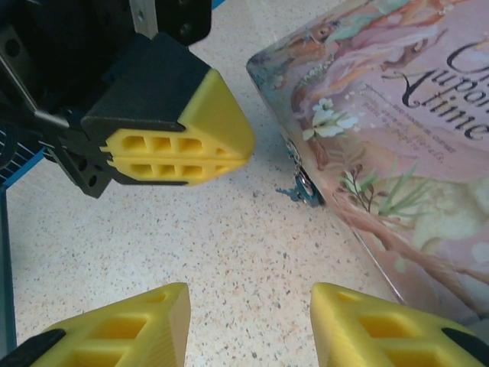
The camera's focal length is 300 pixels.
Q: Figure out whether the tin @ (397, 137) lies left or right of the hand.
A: right
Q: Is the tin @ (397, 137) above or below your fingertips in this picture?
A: above
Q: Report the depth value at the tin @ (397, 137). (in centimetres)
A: 16 centimetres
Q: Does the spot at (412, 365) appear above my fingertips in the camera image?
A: no
